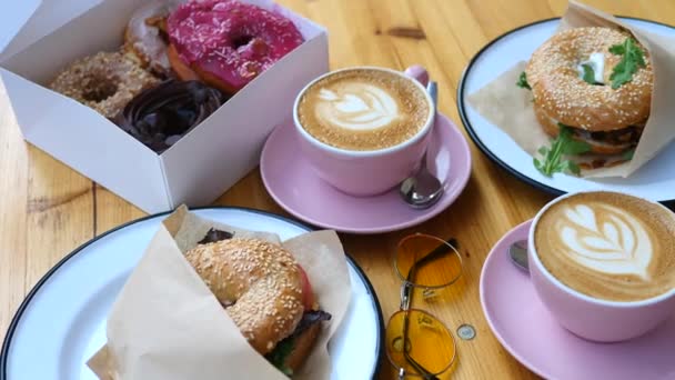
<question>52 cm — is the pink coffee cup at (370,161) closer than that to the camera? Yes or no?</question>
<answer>no</answer>
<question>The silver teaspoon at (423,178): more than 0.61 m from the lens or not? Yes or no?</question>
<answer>yes</answer>
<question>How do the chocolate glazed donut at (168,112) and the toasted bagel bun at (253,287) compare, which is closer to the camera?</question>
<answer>the toasted bagel bun</answer>
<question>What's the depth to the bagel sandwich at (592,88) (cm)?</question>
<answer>89.9 cm</answer>
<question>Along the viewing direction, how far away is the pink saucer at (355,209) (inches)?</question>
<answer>34.4 in</answer>
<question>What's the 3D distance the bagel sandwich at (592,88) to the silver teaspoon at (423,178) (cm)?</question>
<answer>14.8 cm</answer>
